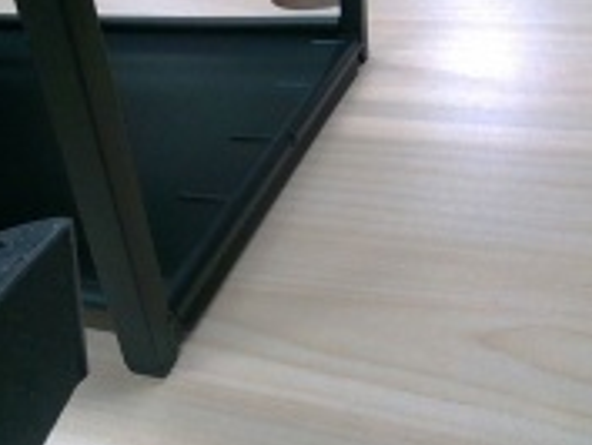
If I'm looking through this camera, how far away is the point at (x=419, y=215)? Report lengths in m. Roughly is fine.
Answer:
0.18 meters
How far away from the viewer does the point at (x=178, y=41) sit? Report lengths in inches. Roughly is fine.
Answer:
10 inches
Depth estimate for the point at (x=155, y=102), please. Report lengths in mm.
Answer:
214 millimeters
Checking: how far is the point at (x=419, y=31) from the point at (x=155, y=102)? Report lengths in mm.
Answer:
113 millimeters
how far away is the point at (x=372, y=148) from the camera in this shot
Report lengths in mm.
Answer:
203 millimeters
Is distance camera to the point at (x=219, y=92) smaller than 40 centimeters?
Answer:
Yes
